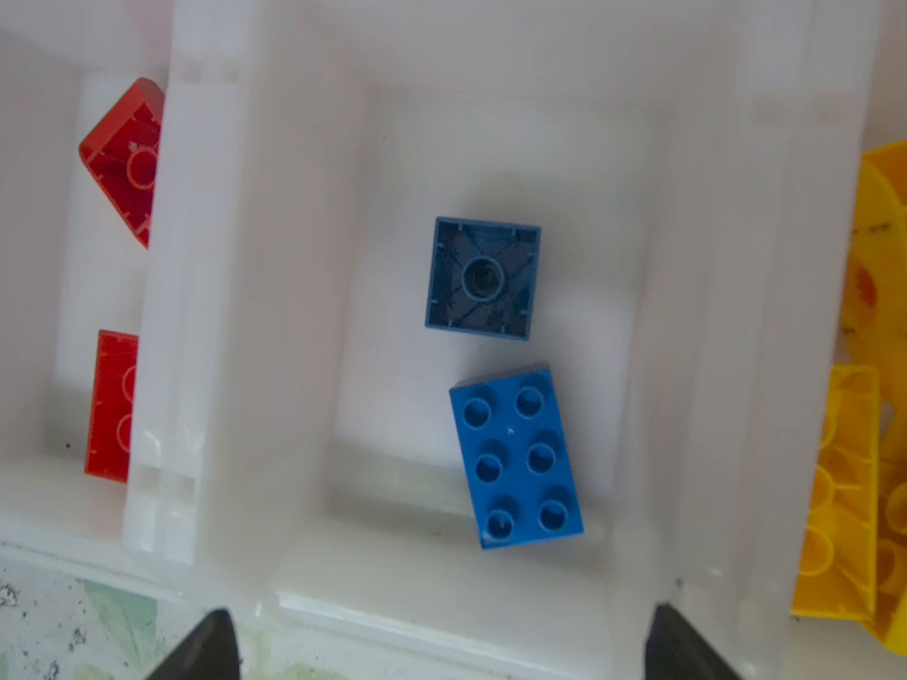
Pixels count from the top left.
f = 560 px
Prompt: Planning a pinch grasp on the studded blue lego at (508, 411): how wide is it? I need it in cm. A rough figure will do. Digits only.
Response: 3

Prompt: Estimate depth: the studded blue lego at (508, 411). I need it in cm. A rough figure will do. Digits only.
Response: 17

